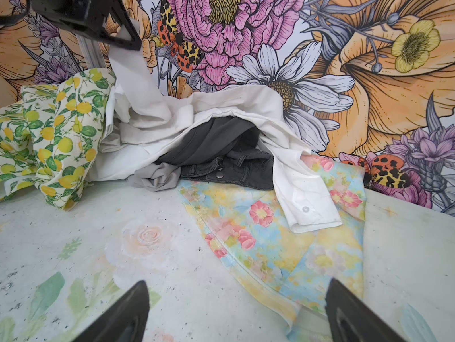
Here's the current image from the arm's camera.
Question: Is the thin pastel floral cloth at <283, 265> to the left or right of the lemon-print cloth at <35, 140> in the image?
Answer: right

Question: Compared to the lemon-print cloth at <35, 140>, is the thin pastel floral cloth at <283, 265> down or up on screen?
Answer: down

